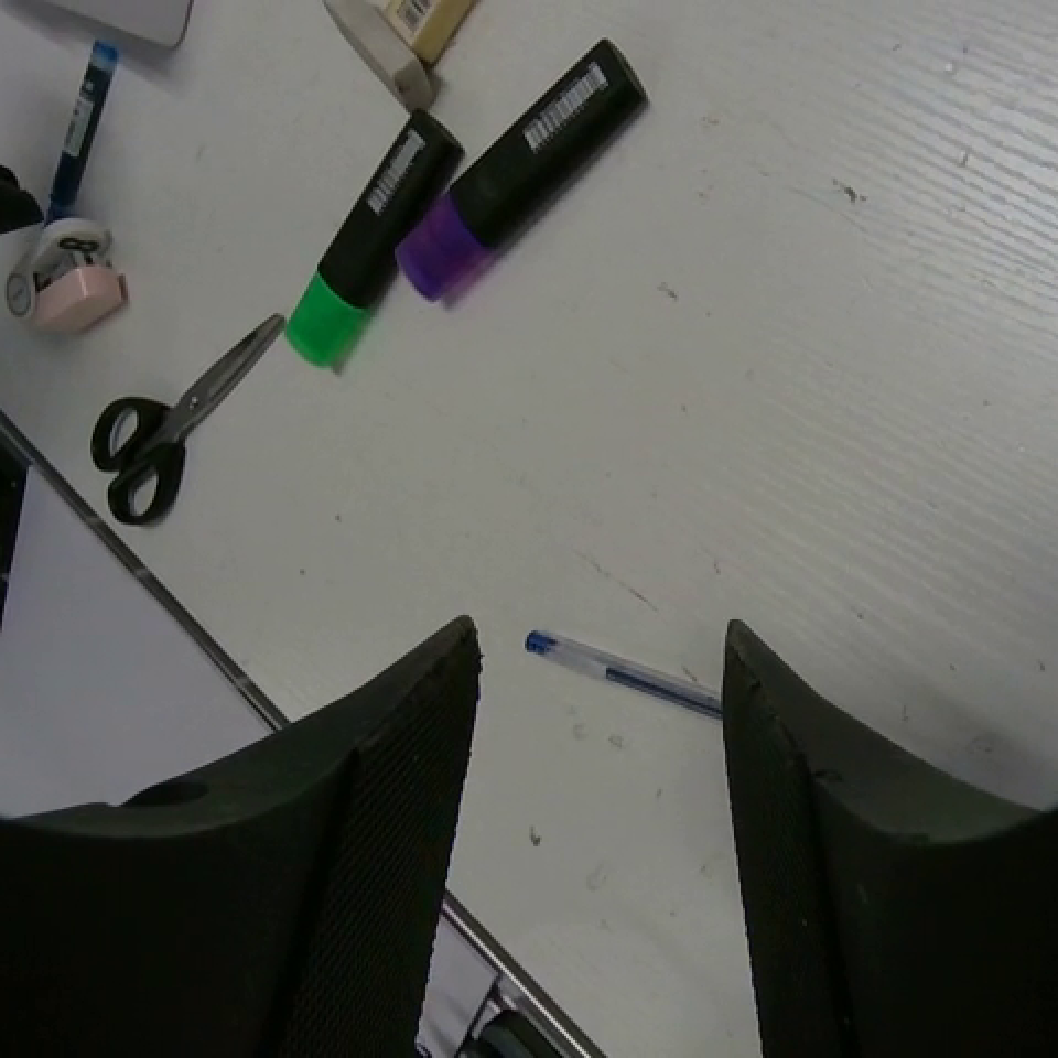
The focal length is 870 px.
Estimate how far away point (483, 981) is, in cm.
34.1
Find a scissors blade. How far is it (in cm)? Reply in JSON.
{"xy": [217, 384], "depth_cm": 39.9}
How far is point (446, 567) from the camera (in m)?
0.336
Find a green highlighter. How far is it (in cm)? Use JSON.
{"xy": [353, 276], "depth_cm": 32.9}
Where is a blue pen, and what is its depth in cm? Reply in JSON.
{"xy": [89, 109], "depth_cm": 43.7}
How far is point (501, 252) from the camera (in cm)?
30.9
